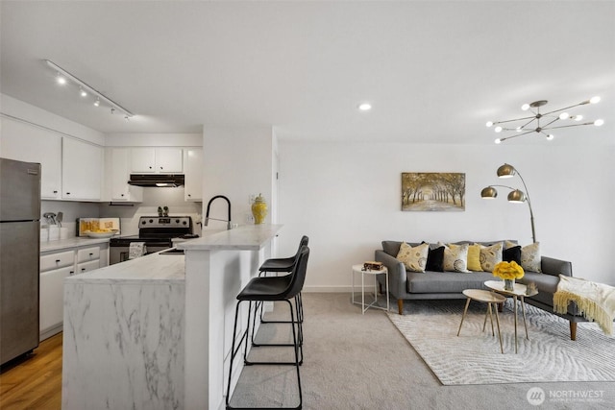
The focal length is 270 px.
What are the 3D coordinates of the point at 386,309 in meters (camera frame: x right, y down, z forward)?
(1.07, 1.41, 3.65)

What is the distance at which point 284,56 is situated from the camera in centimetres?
198

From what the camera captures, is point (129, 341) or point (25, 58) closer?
point (129, 341)

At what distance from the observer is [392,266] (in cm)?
360

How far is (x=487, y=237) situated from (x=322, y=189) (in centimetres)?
292

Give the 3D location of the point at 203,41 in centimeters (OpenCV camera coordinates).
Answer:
(-70, -109, 181)

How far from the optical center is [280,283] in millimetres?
2061

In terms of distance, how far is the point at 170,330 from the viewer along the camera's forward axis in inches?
62.9

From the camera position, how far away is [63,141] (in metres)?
3.37

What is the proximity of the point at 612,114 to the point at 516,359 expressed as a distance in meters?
3.10

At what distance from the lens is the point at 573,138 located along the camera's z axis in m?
4.27

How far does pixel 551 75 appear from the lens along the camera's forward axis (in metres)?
2.25

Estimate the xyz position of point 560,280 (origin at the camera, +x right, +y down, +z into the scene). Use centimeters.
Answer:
(295, 88, 315)

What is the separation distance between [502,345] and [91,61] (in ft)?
14.2

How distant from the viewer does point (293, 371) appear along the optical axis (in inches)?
88.9

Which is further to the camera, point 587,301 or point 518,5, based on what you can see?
point 587,301

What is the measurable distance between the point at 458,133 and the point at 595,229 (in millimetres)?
3164

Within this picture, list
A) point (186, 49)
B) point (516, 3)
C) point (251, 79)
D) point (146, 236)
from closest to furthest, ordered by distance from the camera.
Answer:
point (516, 3), point (186, 49), point (251, 79), point (146, 236)

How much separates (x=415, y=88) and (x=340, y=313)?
2769 mm

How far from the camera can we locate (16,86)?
8.22 feet

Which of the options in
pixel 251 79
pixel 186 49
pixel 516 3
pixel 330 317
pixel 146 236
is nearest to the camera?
pixel 516 3

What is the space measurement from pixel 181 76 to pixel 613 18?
9.67 feet
